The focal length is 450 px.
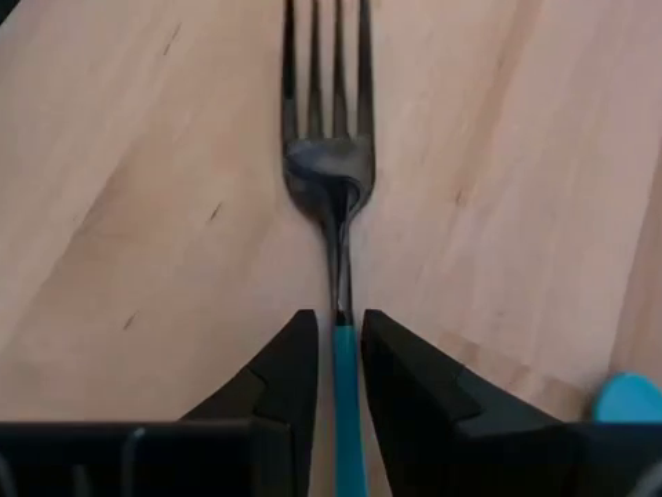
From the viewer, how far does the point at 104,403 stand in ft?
0.301

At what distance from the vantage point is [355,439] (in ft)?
0.305

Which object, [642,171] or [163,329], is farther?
[642,171]

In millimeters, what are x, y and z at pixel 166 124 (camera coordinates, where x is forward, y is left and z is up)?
(110, 42, 31)

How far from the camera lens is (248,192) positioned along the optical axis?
108mm

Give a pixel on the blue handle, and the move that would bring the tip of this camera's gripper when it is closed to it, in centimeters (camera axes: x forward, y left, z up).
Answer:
(344,362), offset (-1.2, 0.0, -0.6)

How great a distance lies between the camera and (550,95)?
0.409 ft

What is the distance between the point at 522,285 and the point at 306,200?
0.055 meters

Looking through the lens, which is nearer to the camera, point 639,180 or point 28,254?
point 28,254

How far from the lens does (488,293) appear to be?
0.354 ft

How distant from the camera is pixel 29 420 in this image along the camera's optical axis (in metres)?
0.089

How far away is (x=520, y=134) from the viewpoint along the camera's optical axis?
0.120 meters

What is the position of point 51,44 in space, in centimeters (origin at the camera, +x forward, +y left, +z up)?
(11.3, 7.4, 5.4)

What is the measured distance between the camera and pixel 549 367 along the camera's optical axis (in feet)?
0.344

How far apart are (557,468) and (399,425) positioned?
41mm

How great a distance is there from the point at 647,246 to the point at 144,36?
0.461 ft

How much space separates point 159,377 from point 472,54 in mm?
116
